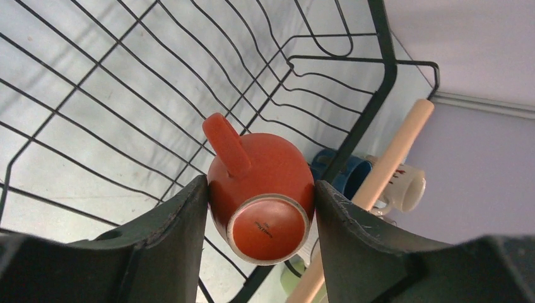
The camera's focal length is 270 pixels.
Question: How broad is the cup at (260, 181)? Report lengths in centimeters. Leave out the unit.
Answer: 5

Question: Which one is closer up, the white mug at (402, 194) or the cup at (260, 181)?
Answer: cup

